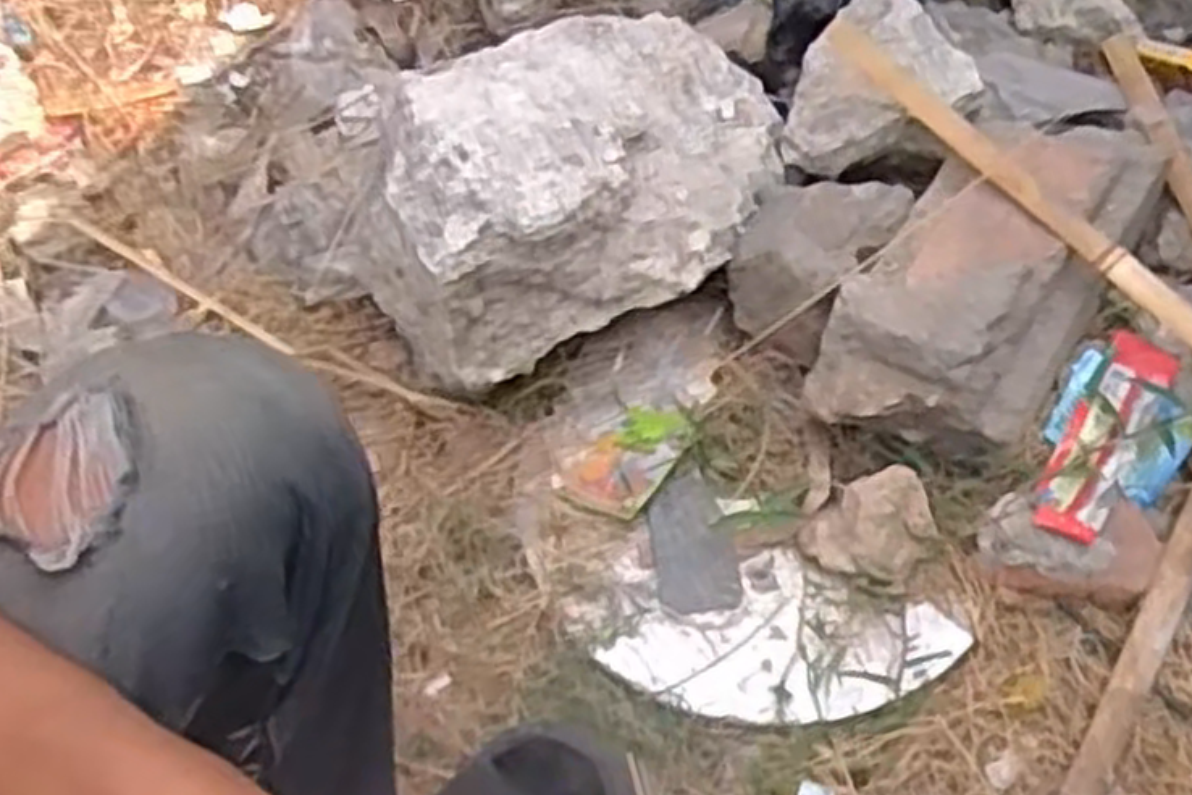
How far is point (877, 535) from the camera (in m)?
0.884
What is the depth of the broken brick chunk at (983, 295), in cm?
95.6
